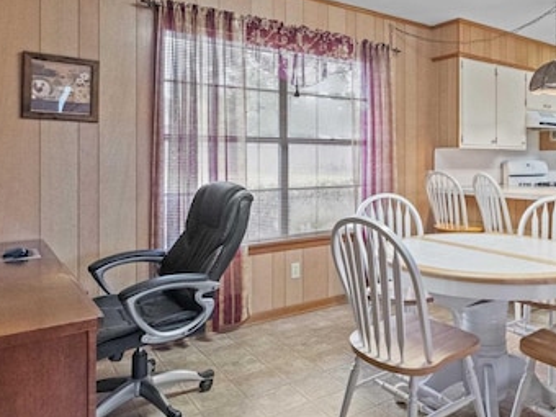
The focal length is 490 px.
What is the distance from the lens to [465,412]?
220 cm

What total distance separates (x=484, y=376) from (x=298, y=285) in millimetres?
1849

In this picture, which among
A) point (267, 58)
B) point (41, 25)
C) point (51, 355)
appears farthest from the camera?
point (267, 58)

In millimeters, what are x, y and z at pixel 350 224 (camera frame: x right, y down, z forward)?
(281, 59, 1828)

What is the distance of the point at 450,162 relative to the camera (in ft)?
14.6

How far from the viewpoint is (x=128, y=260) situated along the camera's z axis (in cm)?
273

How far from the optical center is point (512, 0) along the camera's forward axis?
351 centimetres

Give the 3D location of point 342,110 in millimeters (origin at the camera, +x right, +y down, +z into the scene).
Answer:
(539, -805, 3924)

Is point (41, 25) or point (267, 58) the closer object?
point (41, 25)

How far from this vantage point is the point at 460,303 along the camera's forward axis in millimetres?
2172

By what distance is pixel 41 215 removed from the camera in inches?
118

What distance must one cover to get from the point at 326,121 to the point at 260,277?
51.4 inches

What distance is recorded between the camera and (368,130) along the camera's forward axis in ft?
12.9

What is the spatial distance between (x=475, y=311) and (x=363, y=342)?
2.29 feet

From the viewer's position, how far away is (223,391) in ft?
8.63

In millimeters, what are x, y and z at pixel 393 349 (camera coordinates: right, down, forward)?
(436, 520, 1811)

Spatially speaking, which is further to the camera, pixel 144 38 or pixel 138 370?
pixel 144 38

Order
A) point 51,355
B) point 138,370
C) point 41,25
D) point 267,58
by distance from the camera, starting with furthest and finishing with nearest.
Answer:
point 267,58, point 41,25, point 138,370, point 51,355

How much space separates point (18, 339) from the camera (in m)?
1.30

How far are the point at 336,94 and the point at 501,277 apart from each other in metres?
2.49

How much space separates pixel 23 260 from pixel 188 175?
3.77 feet

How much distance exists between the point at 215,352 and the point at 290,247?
0.96 m

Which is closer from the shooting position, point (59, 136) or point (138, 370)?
point (138, 370)
